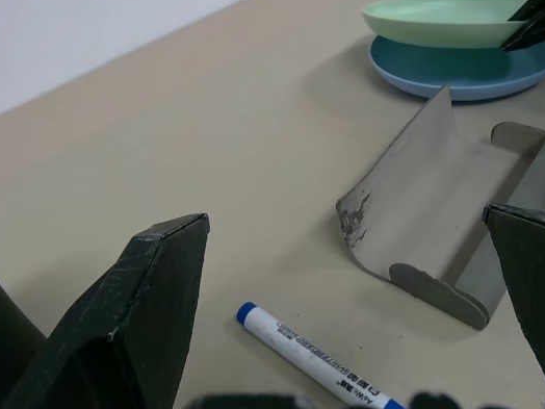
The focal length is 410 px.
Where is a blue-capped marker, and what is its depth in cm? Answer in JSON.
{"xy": [343, 383], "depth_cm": 18.1}
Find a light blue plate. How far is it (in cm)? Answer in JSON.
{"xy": [538, 61], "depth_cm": 36.6}
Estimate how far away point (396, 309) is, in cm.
22.1
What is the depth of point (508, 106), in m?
0.339
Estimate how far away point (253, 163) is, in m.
0.338
